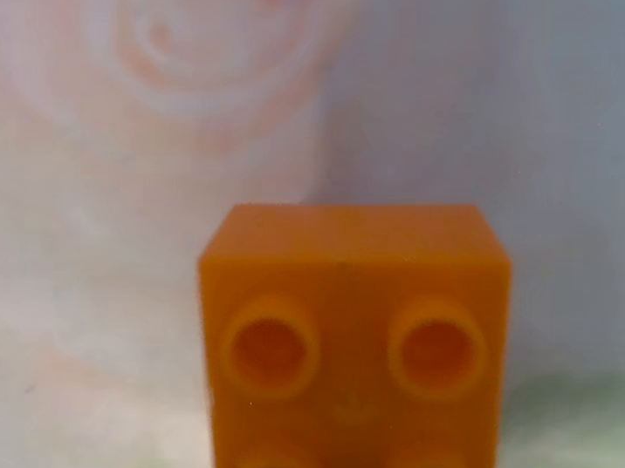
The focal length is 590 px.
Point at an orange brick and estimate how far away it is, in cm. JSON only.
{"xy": [352, 299], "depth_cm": 6.3}
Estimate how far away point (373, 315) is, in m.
0.063
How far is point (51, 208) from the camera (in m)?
0.101
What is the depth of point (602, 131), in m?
0.095
